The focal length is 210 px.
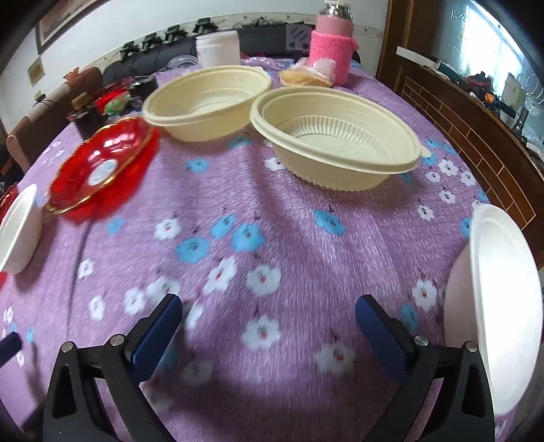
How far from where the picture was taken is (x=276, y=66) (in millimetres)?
354

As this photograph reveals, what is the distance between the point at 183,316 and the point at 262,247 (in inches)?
2.49

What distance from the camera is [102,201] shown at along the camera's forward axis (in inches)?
6.08

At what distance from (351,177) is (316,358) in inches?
4.35

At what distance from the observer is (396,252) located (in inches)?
4.94

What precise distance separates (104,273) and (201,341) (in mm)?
92

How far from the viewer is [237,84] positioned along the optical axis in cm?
20.7

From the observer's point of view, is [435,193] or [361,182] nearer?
[361,182]

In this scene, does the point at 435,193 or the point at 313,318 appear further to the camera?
the point at 435,193

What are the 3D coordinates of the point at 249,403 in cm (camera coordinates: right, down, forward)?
(-1.0, 8.6, 8.1)

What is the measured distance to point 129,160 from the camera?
6.06 inches

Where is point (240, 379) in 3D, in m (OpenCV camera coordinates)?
(-0.014, 0.074, 0.089)

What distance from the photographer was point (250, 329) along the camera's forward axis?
10.3 centimetres

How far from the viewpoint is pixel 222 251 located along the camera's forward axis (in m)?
0.126

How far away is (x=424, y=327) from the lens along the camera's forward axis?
96 millimetres

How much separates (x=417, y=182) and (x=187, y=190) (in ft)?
0.689

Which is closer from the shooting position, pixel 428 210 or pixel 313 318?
pixel 313 318

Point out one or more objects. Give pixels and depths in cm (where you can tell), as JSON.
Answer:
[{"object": "brown wall panel", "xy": [476, 136]}, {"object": "red plate", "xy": [102, 167], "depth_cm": 18.3}, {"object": "pink bottle", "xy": [332, 51]}]
